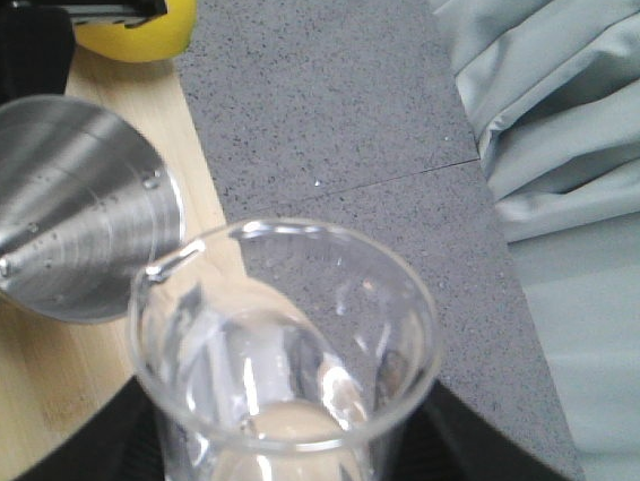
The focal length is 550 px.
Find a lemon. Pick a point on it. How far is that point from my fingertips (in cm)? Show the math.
Where the fingertips would meet: at (285, 396), depth ≈ 11.7 cm
Lemon: at (161, 37), depth ≈ 25.0 cm
Forward = object depth - fingertip depth = 25.0 - 11.7 = 13.3 cm
Right of the fingertips ≈ -5.5 cm
Down from the fingertips ≈ -12.5 cm
Straight-line distance = sqrt(forward^2 + right^2 + down^2) = sqrt(13.3^2 + (-5.5)^2 + (-12.5)^2) = 19.1 cm
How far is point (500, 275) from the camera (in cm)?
50.9
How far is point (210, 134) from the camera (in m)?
0.327
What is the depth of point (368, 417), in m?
0.133
